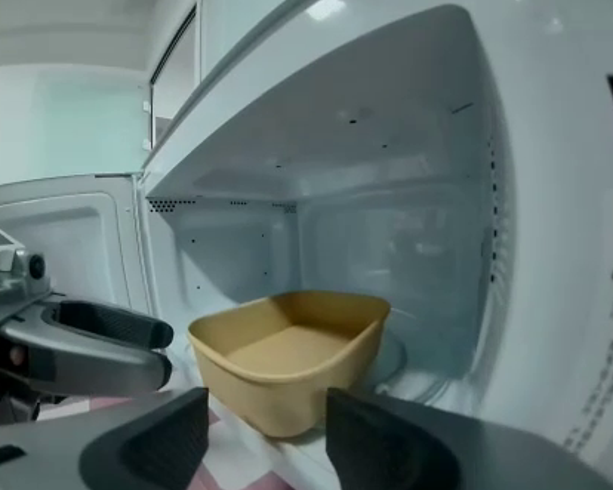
Q: Find the distance between the surface at [165, 290] and the camera. (in m) Roughly is fine. Just the number.
A: 0.23
Q: Please tell me the depth of the surface at [416, 416] as seen from the camera. (in m) Roughly is fine. Just the number.
A: 0.05
Q: The surface at [203, 176] from the surface at [165, 290], distance in m? Roughly is fine. Just the number.
A: 0.15
